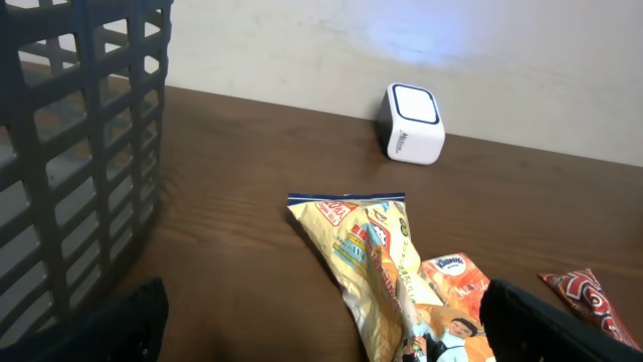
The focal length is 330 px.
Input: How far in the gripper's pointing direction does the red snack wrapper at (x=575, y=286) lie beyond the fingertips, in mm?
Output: Around 180 millimetres to go.
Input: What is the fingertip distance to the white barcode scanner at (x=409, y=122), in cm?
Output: Approximately 43.9 centimetres.
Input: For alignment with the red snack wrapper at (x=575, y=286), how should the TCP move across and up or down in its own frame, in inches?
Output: Shift 10.1 inches to the right and 6.6 inches down.
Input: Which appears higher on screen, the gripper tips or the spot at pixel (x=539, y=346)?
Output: In the image, the gripper tips appear higher than the spot at pixel (x=539, y=346).
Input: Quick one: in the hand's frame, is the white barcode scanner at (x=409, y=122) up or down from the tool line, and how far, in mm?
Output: The gripper should go 65 millimetres down.
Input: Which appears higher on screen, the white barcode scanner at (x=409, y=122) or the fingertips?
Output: In the photo, the white barcode scanner at (x=409, y=122) appears higher than the fingertips.
